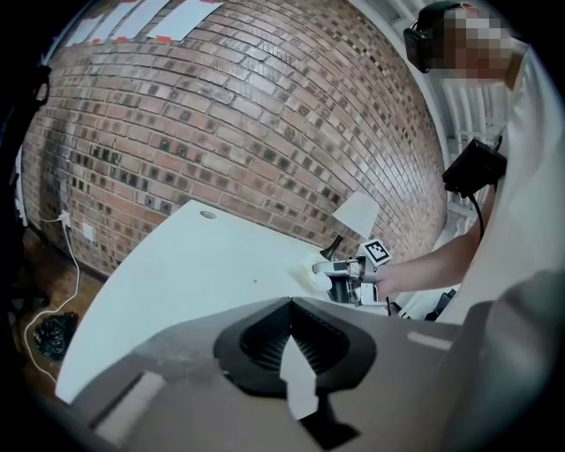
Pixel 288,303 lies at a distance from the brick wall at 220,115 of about 24.0 inches.
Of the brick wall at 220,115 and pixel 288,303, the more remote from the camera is the brick wall at 220,115.
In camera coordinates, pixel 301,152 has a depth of 20.9 inches.
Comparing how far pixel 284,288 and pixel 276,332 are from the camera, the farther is pixel 284,288.
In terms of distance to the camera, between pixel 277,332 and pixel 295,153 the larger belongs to pixel 295,153.
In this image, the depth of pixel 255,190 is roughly 21.5 inches.
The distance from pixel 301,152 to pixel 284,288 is 21.0 inches.
